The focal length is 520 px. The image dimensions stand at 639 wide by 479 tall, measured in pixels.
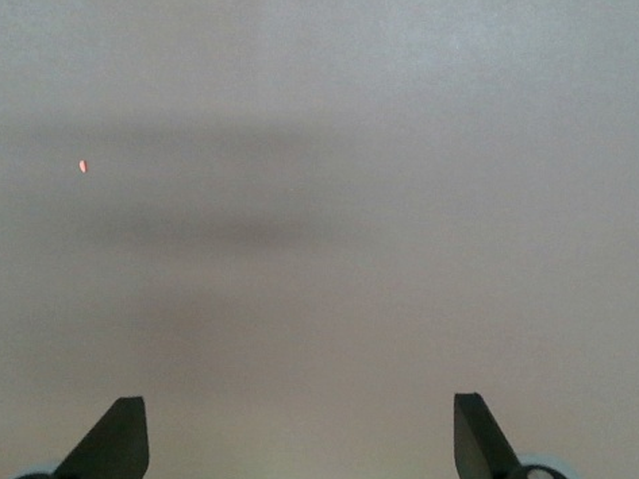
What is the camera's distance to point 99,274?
0.631 m

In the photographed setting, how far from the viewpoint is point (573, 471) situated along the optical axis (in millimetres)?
672

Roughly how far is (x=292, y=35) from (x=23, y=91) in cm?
30.1

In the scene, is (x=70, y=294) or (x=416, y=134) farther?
(x=70, y=294)

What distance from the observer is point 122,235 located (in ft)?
2.012

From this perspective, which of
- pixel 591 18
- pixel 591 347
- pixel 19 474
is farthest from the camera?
pixel 19 474

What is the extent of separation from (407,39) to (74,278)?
18.55 inches

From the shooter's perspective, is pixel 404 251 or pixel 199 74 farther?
pixel 404 251

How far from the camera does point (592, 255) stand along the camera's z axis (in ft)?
1.906

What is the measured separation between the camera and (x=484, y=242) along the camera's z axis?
585 mm

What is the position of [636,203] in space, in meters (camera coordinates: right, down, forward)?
(0.349, -0.040, 0.558)

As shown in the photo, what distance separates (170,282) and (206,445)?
232mm

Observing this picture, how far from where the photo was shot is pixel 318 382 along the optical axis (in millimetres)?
657

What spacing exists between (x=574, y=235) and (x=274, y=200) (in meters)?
0.338

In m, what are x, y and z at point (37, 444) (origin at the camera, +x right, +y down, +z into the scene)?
(-0.376, 0.273, 0.717)

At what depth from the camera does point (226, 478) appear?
0.714 meters

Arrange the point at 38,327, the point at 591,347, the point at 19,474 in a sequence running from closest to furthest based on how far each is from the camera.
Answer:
the point at 591,347 < the point at 38,327 < the point at 19,474

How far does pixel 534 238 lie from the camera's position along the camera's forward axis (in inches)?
22.82

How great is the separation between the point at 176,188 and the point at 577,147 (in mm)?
441

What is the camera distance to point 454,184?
0.567m

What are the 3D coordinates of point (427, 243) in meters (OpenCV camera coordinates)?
(0.123, 0.004, 0.590)

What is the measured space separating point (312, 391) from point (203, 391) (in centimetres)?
13.8

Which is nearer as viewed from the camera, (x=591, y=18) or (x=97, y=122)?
(x=591, y=18)
